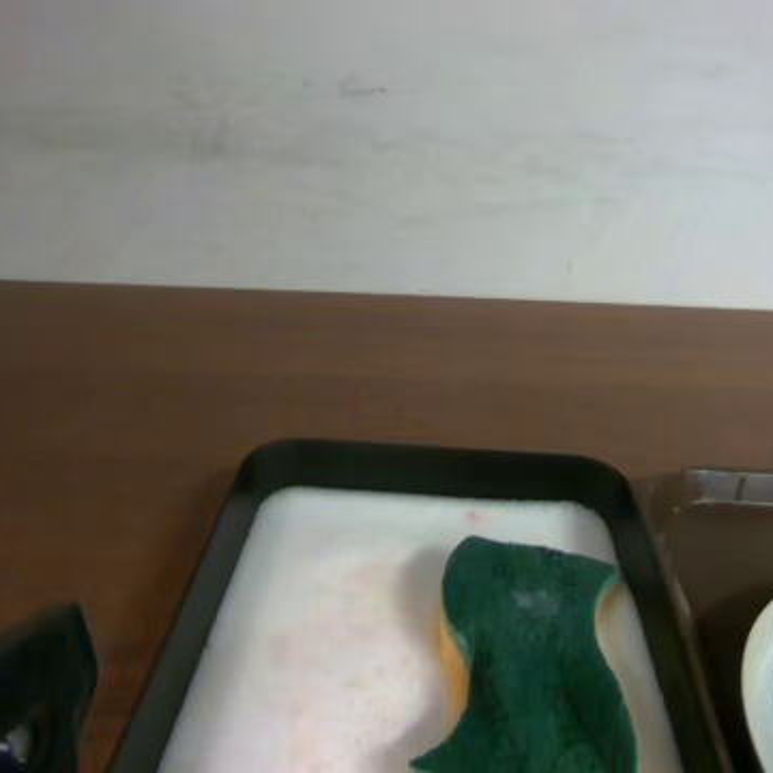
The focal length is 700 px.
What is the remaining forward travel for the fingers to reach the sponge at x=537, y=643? around 0.124 meters
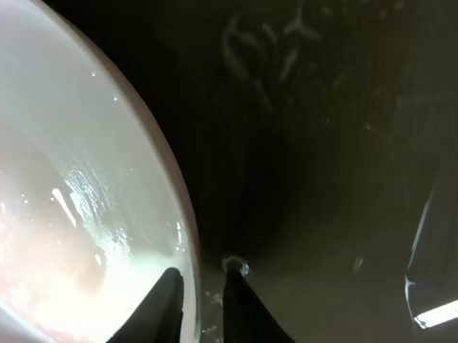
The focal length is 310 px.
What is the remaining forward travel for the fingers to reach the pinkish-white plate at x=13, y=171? around 0.045 meters
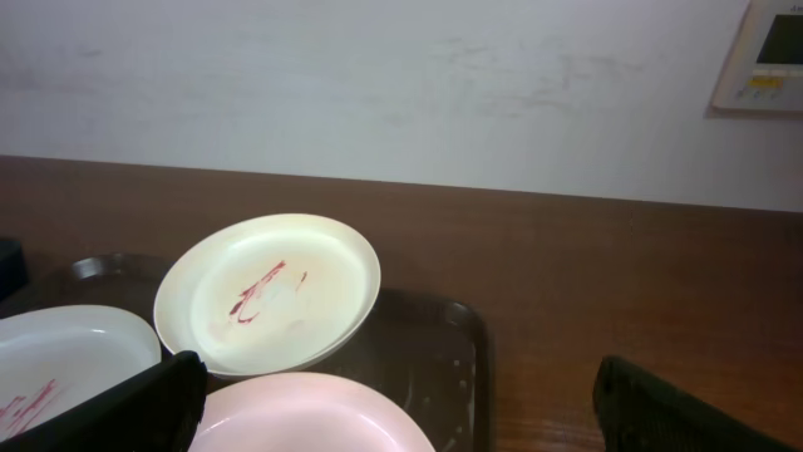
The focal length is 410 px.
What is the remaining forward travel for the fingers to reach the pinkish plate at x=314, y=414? around 0.116 meters
